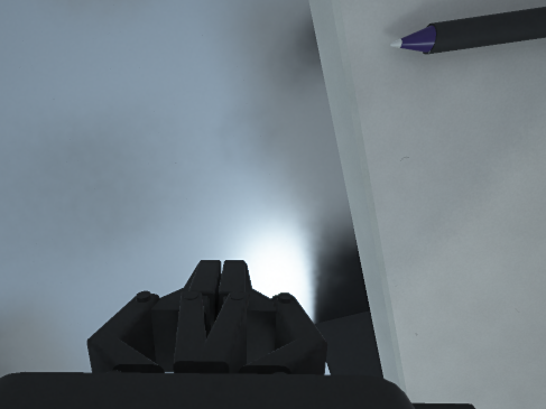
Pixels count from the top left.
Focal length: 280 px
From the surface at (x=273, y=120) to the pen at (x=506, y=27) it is 63.3 centimeters.
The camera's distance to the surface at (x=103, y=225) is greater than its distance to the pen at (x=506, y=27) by 63.5 centimeters.
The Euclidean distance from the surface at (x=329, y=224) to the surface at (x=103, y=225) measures 62.6 centimeters.
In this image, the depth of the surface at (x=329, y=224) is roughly 79.2 centimeters.
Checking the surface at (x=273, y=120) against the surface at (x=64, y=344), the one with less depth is the surface at (x=273, y=120).
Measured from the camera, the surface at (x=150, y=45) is 64.1 centimeters away.
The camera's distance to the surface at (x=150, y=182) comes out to 71.7 centimeters.
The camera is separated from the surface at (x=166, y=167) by 71.1 centimeters.
